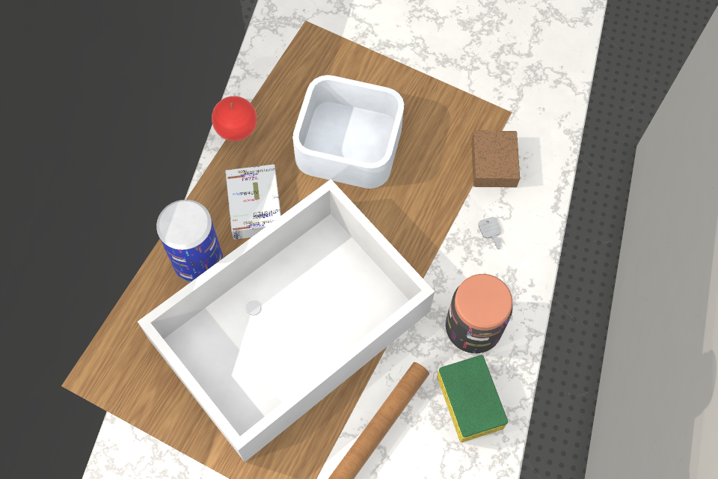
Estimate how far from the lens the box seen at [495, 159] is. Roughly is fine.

4 feet

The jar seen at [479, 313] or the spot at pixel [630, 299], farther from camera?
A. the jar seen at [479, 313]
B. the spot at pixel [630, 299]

B.

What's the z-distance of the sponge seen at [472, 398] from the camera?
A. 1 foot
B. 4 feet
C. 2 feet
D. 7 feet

B.

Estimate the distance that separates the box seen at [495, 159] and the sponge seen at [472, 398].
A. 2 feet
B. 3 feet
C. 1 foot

C.

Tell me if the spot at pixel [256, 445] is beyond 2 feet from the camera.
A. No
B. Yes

B.

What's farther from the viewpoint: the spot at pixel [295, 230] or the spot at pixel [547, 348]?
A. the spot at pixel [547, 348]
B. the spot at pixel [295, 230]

A.

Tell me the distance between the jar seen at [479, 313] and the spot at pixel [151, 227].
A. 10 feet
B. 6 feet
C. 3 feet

C.

